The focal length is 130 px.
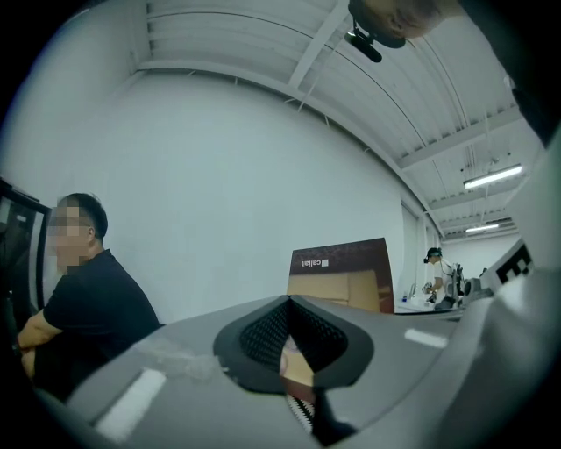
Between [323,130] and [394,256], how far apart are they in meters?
1.764

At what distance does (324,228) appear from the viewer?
1.001 metres

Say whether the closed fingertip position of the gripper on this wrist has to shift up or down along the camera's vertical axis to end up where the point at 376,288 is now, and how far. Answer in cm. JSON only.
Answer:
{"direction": "down", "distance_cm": 2.9}

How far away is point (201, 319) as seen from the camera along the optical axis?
2.39 inches

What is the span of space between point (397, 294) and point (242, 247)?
1.960 metres

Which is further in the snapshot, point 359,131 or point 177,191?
point 359,131

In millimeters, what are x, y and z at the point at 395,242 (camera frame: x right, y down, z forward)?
(1463, 216, 1455)

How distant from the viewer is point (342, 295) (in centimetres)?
17.1

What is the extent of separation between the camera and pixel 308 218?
959mm

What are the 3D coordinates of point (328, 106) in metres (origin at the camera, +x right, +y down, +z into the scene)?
(0.454, -1.259, 1.079)

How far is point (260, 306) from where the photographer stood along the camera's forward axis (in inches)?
3.41

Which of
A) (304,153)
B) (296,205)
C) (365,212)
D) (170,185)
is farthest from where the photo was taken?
(365,212)

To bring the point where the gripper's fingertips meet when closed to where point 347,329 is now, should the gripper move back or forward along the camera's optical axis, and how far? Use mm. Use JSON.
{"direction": "back", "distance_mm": 56}

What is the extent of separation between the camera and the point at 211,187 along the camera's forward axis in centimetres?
73.0

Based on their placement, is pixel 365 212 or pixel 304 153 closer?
pixel 304 153

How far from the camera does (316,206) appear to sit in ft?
3.319

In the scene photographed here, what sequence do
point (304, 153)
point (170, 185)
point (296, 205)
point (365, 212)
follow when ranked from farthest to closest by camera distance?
point (365, 212), point (304, 153), point (296, 205), point (170, 185)

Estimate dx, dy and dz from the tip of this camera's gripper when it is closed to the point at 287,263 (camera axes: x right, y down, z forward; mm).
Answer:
(11, 187, 724)

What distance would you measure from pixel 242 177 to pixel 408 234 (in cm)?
315.5

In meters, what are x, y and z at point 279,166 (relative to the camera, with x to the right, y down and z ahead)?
(-0.044, -0.452, 0.949)

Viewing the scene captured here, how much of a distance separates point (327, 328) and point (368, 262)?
0.143 metres

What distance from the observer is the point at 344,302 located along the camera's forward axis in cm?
16.3

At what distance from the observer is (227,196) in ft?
2.499

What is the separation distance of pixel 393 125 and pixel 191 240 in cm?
237.4

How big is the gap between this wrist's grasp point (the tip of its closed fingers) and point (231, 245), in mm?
687

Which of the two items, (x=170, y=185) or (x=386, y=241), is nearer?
(x=170, y=185)

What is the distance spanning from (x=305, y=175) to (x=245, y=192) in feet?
1.655
